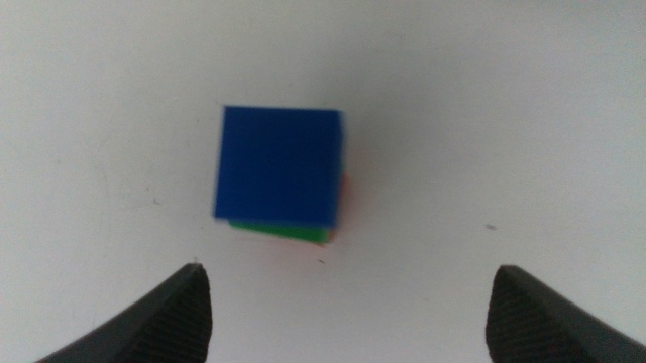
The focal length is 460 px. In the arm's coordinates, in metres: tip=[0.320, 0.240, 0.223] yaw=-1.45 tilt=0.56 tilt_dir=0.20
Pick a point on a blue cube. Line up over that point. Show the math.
Blue cube: at (279, 163)
Going straight down, the gripper lands at: (348, 290)
Error right in the image ≈ -0.027 m
Error up in the image ≈ 0.056 m
Image right, in the arm's axes = (cos(yaw), sin(yaw)) = (cos(-1.45), sin(-1.45)) = (0.121, -0.993)
Image up, in the arm's axes = (-sin(yaw), cos(yaw)) = (0.993, 0.121)
Move = error right × image right + error up × image up = -0.027 × (0.121, -0.993) + 0.056 × (0.993, 0.121) = (0.052, 0.034) m
Target = tip + move = (0.320, 0.240) + (0.052, 0.034) = (0.372, 0.274) m
Distance to move = √(0.052² + 0.034²) = 0.062 m
Lined up to begin with (within 0.02 m)? 0.062 ≥ 0.02, so no
